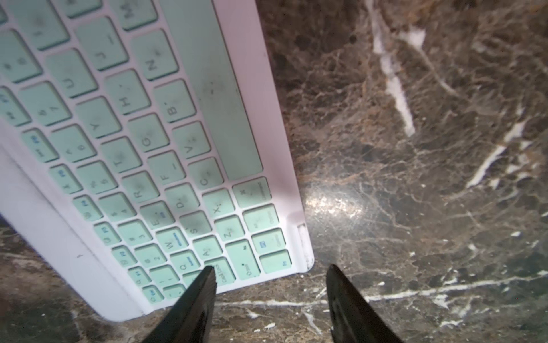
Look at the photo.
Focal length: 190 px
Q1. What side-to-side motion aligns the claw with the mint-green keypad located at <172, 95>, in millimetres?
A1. left by 43 mm

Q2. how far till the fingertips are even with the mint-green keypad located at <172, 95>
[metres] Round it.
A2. 0.03 m

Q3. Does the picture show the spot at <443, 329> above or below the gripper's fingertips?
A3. below

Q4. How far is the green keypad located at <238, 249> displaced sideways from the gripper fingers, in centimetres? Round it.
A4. left by 2 cm

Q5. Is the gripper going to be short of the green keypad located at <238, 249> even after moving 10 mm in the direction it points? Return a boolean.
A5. true

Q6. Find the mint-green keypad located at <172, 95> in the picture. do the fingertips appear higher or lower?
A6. lower

